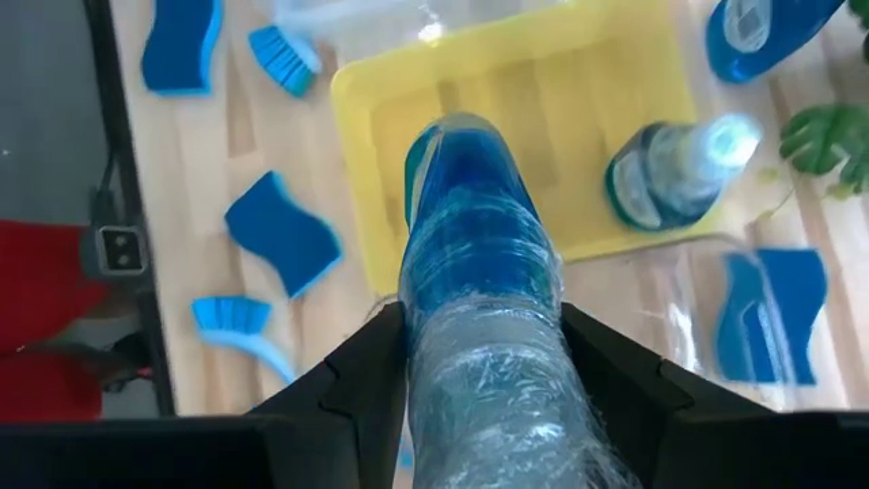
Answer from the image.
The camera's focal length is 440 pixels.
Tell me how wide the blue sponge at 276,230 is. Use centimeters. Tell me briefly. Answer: In reality, the blue sponge at 276,230 is 6.0 centimeters wide.
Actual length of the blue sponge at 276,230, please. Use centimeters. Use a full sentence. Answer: Along its longest axis, the blue sponge at 276,230 measures 10.7 centimeters.
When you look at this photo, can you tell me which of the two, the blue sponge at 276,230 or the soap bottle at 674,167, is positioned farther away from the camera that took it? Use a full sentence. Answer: Of the two, the blue sponge at 276,230 and the soap bottle at 674,167, the farther is the blue sponge.
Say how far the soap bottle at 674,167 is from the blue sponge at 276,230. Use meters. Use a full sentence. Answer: The straight-line distance between the soap bottle at 674,167 and the blue sponge at 276,230 is 0.327 meters.
